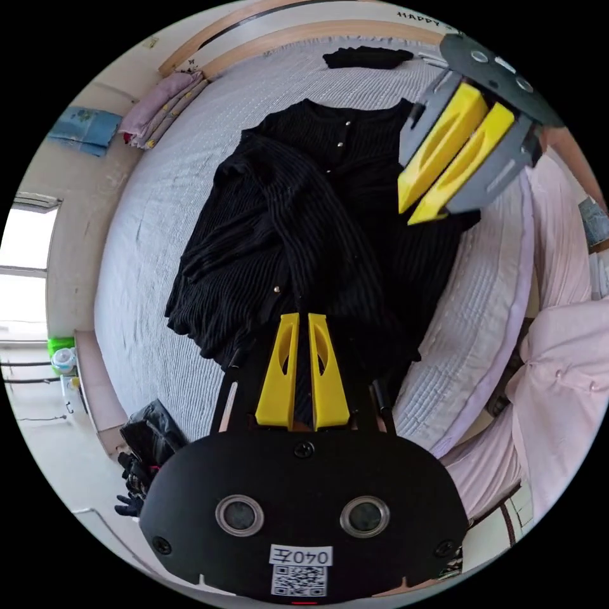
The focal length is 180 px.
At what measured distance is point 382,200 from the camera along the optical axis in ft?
0.520

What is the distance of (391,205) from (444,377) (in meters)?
0.198

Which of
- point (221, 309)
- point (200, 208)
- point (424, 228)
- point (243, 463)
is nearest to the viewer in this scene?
point (243, 463)

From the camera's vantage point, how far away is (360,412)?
0.063 metres

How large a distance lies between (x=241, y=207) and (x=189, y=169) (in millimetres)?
338

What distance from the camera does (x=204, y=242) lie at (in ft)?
0.820

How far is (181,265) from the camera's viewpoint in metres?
0.282

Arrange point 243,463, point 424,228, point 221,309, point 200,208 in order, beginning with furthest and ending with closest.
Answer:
point 200,208
point 221,309
point 424,228
point 243,463

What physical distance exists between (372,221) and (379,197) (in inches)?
1.12

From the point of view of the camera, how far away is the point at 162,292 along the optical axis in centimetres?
33.9

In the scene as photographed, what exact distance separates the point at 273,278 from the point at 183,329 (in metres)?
0.209

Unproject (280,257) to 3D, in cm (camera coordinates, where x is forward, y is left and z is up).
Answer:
(20.6, 3.4, 6.3)

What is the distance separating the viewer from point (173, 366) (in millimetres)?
323

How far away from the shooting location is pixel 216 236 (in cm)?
24.5

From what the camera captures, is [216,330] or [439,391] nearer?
[439,391]

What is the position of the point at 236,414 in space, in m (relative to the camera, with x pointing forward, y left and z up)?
(0.060, 0.028, -0.041)

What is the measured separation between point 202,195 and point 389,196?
373 millimetres

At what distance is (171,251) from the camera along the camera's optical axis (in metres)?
0.331

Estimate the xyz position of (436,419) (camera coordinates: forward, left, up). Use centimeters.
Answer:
(16.0, -15.6, -13.3)

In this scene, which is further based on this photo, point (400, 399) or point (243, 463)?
point (400, 399)

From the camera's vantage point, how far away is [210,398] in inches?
10.82

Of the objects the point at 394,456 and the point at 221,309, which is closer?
the point at 394,456

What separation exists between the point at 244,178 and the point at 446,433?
19.02 inches
